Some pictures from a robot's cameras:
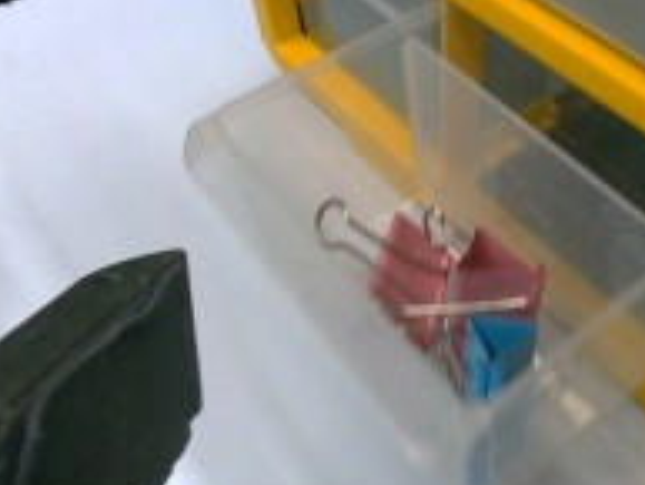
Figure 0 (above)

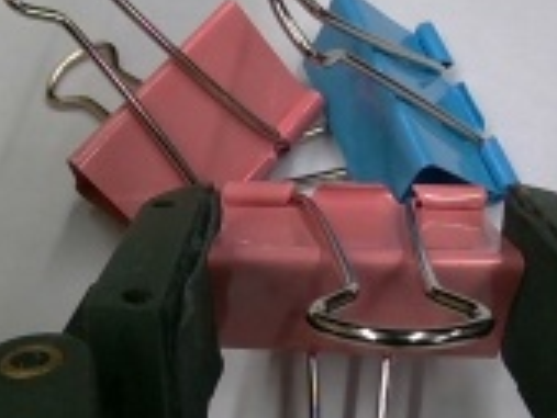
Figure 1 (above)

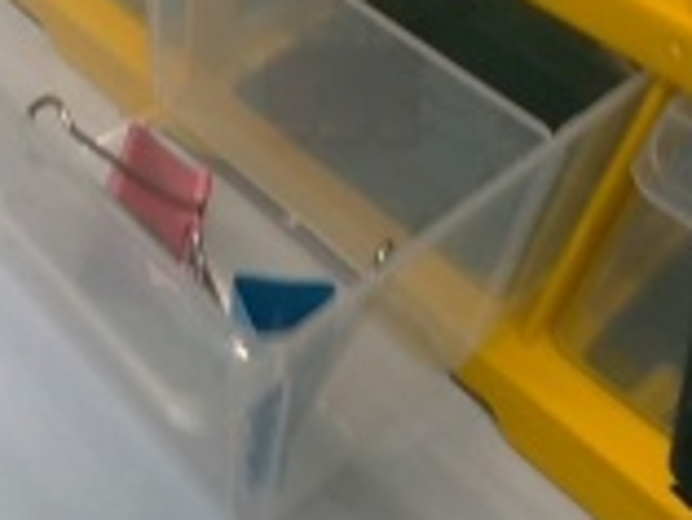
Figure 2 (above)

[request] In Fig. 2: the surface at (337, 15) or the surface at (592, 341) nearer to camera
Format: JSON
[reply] {"answer": "surface at (337, 15)"}
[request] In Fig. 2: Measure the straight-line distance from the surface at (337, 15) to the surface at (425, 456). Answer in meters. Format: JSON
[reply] {"answer_m": 0.110}
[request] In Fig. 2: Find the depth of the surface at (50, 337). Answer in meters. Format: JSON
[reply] {"answer_m": 0.246}
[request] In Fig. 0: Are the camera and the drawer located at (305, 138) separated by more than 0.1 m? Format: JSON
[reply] {"answer": true}
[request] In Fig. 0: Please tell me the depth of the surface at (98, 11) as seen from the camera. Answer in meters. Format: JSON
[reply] {"answer_m": 0.443}
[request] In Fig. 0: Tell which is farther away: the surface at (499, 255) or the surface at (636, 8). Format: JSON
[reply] {"answer": "surface at (499, 255)"}
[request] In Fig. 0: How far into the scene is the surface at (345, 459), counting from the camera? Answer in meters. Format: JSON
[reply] {"answer_m": 0.249}
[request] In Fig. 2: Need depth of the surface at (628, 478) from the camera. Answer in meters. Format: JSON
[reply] {"answer_m": 0.220}
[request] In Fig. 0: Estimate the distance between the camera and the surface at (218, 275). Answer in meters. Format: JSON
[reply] {"answer_m": 0.308}
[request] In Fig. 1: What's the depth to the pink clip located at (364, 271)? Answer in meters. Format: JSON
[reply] {"answer_m": 0.085}
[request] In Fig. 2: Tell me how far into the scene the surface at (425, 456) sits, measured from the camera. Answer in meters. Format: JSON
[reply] {"answer_m": 0.242}
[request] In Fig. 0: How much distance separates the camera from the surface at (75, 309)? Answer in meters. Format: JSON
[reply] {"answer_m": 0.078}
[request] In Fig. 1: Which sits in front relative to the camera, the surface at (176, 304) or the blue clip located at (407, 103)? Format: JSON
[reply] {"answer": "surface at (176, 304)"}
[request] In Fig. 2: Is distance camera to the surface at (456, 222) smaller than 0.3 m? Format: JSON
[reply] {"answer": true}
